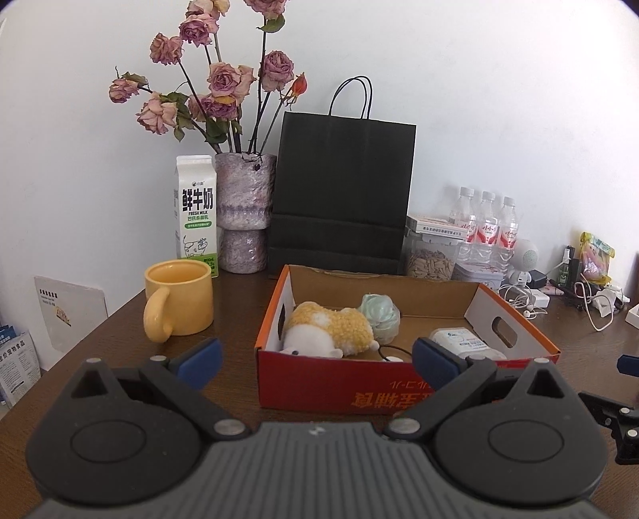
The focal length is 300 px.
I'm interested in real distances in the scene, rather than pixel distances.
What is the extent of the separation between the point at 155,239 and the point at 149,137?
0.877 feet

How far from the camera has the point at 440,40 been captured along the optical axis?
52.3cm

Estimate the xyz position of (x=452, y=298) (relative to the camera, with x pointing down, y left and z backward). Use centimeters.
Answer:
(5.4, -22.4, -46.3)

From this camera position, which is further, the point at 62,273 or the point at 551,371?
the point at 62,273

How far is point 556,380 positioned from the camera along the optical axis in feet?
0.21

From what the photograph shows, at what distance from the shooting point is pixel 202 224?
0.52 metres

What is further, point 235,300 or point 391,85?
point 391,85

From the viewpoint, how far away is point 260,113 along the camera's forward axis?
0.47 meters

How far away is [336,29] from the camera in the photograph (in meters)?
0.53

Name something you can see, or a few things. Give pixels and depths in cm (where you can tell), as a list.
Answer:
- red cardboard box (360, 387): 24.6 cm
- yellow mug (180, 300): 34.1 cm
- pale green wrapped ball (380, 315): 36.9 cm
- thin black cable (393, 353)
- white wipes pack (459, 339): 32.3 cm
- yellow-white plush toy (328, 329): 32.5 cm

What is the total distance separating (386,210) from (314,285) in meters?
0.21

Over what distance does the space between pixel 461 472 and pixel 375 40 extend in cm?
75.6

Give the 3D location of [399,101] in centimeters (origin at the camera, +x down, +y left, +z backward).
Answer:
(-37.1, -18.2, -58.1)

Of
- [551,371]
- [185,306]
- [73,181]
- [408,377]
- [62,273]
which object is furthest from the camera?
[62,273]

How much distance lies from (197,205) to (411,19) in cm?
66.1

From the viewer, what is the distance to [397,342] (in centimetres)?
39.5

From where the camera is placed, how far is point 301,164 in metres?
0.53

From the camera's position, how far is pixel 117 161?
63.3 centimetres
